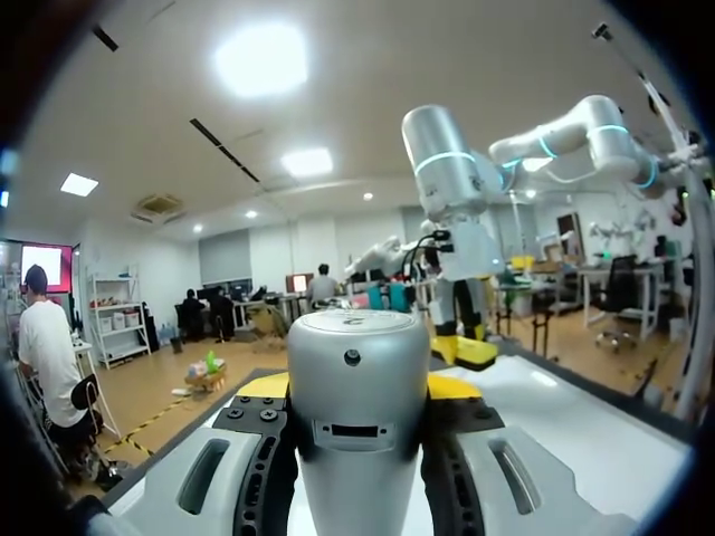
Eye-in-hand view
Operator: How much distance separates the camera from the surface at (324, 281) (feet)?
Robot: 13 feet
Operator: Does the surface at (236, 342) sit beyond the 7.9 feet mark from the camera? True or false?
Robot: true
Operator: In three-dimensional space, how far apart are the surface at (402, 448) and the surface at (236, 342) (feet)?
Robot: 16 feet
